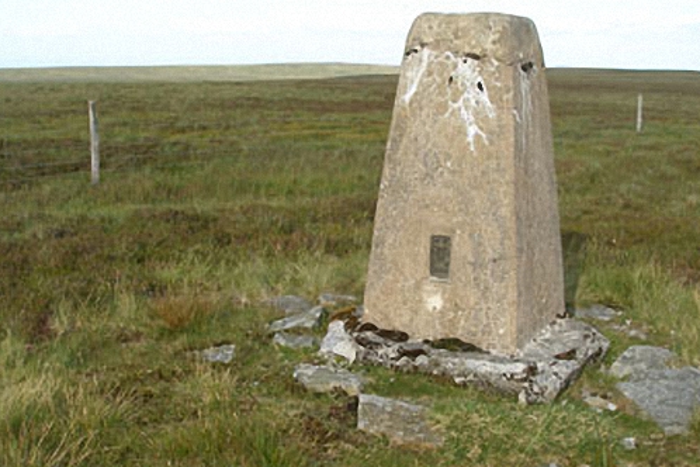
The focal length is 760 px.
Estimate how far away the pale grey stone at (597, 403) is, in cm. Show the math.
Edge pixels: (583, 397), (616, 411)
Physical span ≈ 20.1 cm
Span in the image = √((616 − 583)² + (411 − 397)²) = 36 px
Depth = focal length × physical span / span in the image = 760 × 20.1 / 36 = 424.3 cm
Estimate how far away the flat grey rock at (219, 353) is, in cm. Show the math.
Edge pixels: (200, 353), (235, 353)
Physical span ≈ 23.1 cm
Span in the image = 235 − 200 = 35 px
Depth = focal length × physical span / span in the image = 760 × 23.1 / 35 = 501.6 cm
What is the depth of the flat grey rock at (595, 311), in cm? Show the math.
Edge pixels: (574, 309), (622, 314)
Physical span ≈ 37.2 cm
Span in the image = √((622 − 574)² + (314 − 309)²) = 48 px
Depth = focal length × physical span / span in the image = 760 × 37.2 / 48 = 589.0 cm
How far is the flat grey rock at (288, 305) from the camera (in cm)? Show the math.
Edge pixels: (270, 305), (312, 302)
Physical span ≈ 34.4 cm
Span in the image = √((312 − 270)² + (305 − 302)²) = 42 px
Depth = focal length × physical span / span in the image = 760 × 34.4 / 42 = 622.5 cm
